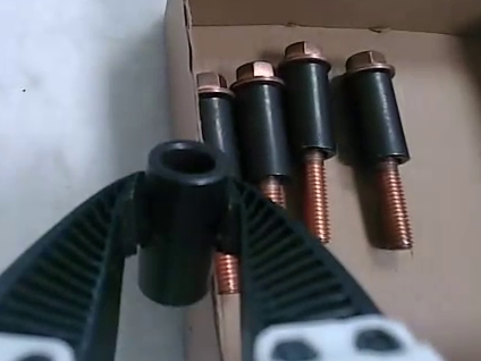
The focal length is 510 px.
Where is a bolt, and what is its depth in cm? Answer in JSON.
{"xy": [370, 74], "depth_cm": 20.5}
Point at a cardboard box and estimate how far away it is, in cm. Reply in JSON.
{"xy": [463, 17], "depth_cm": 22.7}
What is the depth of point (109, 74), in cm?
20.1
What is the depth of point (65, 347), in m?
0.071
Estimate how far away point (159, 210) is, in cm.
12.4
